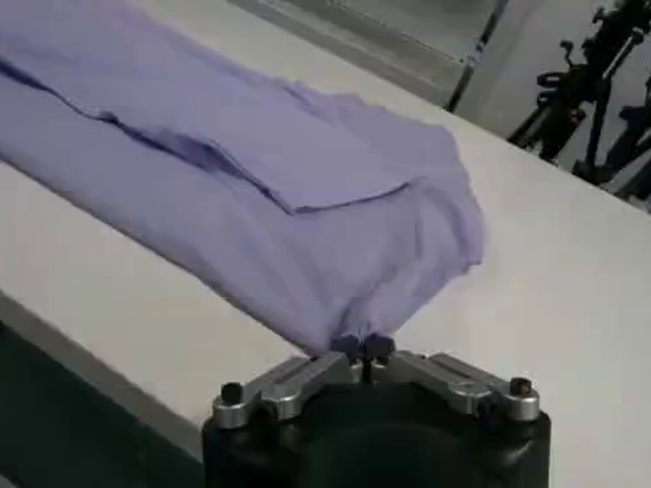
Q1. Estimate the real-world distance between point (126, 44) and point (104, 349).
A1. It's about 365 mm.

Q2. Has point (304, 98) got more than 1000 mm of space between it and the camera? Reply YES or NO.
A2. NO

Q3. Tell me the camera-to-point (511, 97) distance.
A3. The depth is 1327 mm.

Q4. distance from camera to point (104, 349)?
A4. I'd estimate 199 mm.

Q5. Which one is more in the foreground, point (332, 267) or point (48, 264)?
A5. Point (48, 264) is closest.

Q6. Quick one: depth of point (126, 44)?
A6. It's 451 mm away.

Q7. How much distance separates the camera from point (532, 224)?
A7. Estimated at 435 mm.

